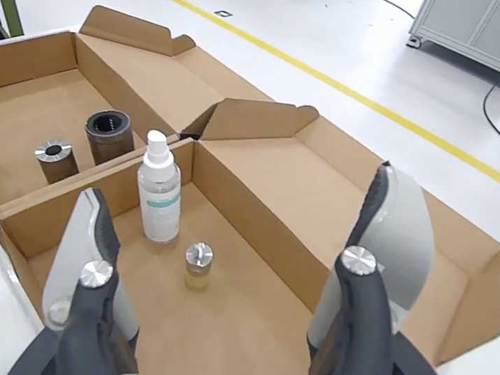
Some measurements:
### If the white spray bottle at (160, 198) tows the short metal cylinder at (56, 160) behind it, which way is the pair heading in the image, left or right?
Right.

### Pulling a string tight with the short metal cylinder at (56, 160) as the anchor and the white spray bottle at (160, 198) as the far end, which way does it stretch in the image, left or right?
Right.

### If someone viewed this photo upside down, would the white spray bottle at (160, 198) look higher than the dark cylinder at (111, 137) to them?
Yes.

